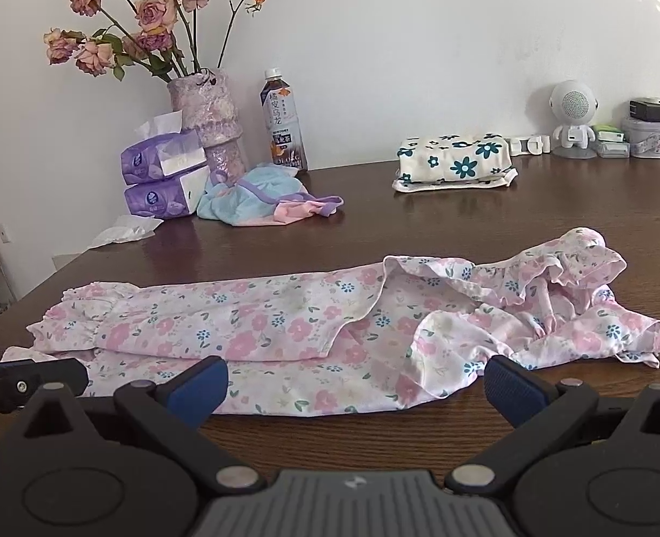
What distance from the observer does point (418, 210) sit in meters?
0.475

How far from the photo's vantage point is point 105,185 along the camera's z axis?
1019 mm

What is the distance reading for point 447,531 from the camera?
0.145 feet

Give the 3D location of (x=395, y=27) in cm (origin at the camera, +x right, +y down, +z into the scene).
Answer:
(11.3, -43.8, 63.4)

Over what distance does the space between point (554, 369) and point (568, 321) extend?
37 mm

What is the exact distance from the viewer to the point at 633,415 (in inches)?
2.38

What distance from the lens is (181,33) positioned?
0.646m

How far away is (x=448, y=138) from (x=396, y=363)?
43.3 cm

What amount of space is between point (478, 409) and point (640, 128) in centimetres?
63.2

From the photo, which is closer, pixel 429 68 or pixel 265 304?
pixel 265 304

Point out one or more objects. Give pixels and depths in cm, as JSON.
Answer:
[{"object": "folded teal-flowered cloth", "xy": [455, 160], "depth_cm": 50.8}]

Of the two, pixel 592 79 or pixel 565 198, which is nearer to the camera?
pixel 565 198

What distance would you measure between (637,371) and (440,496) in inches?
8.12

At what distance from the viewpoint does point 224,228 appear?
0.559m

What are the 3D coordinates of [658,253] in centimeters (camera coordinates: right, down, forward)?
(29.5, -1.2, 27.6)

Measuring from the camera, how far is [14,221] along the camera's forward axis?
4.134 feet

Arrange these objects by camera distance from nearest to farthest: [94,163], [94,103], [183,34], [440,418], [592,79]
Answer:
[440,418] → [592,79] → [183,34] → [94,103] → [94,163]

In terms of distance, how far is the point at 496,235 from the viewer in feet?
1.228
